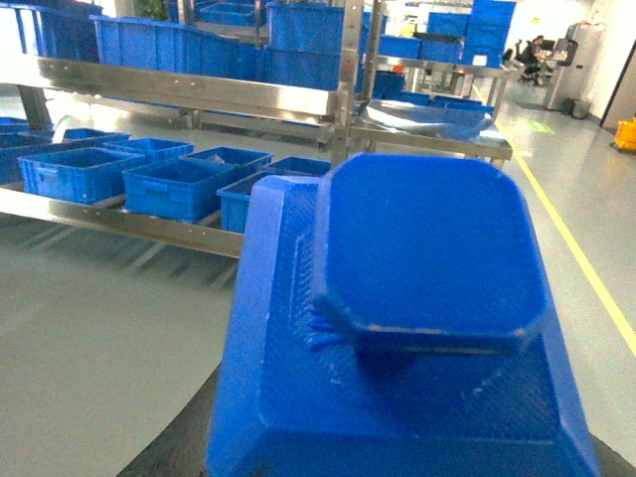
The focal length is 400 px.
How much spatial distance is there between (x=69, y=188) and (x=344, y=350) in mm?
1871

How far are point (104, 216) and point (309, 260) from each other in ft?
5.829

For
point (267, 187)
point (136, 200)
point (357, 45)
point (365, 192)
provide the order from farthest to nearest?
point (136, 200) → point (357, 45) → point (267, 187) → point (365, 192)

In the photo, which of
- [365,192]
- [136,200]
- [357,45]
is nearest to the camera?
[365,192]

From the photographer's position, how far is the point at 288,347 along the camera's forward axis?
0.203 feet

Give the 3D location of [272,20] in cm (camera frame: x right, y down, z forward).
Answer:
(-22.1, -90.5, 158.3)

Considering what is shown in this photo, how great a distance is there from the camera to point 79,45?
1453mm

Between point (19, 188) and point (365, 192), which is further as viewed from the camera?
point (19, 188)

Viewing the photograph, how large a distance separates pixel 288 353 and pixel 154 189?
167.9cm

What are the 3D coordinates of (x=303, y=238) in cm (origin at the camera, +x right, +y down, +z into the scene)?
(-0.4, -0.2, 6.9)

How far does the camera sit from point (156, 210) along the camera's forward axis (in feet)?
5.274

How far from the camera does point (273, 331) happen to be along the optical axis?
2.47 inches

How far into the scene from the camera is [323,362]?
61mm

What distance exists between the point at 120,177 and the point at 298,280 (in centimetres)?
193.1

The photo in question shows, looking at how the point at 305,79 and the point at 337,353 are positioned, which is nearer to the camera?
the point at 337,353

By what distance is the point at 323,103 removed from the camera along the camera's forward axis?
121.6 centimetres

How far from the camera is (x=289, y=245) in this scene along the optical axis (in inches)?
2.71

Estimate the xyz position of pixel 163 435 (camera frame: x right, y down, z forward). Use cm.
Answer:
(-3.0, 3.4, 7.3)

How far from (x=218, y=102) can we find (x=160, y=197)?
0.507 metres

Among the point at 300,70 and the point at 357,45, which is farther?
the point at 300,70

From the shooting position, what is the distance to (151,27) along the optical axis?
1.273 m

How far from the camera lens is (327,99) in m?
1.216
